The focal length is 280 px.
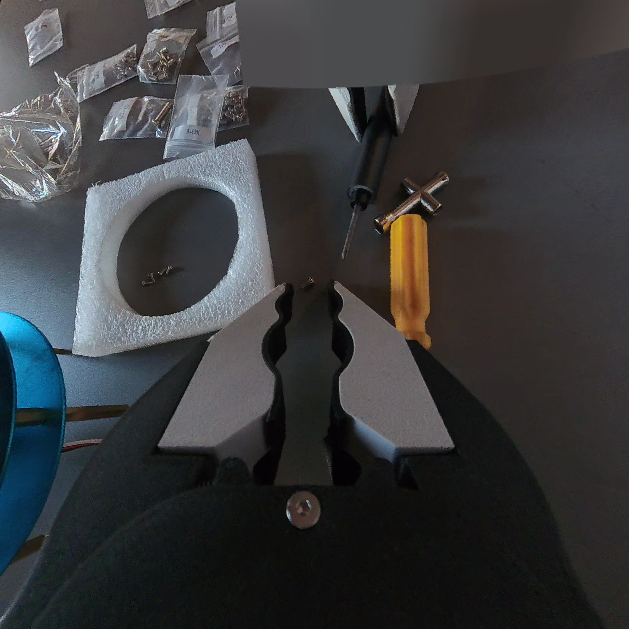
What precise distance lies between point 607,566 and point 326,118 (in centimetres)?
25.8

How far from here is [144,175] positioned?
18.7 cm

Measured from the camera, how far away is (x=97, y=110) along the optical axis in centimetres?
23.5

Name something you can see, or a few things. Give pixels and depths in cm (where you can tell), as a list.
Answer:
- yellow-handled screwdriver (408, 277): 13.4 cm
- single small screw (308, 283): 15.7 cm
- crumpled clear wrapper (24, 155)
- small metal cross wrench (414, 201): 15.2 cm
- white foam square (98, 302): 16.5 cm

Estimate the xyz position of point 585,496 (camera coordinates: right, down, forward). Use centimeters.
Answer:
(10.6, 7.1, 11.3)

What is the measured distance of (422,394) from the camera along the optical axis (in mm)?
76

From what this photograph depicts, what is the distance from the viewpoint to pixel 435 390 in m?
0.077

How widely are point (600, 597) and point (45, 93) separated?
486 mm

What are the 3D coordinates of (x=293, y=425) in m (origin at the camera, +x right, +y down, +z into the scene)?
(-0.010, 0.054, 0.141)

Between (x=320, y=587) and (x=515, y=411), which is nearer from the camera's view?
(x=320, y=587)

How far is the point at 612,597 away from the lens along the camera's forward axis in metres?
0.104

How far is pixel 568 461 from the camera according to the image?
11.7 cm

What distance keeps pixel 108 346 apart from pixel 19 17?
1.385ft

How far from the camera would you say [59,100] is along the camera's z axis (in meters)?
0.239

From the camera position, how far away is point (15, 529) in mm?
100

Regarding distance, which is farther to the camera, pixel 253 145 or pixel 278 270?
pixel 253 145

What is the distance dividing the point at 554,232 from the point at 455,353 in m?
0.079
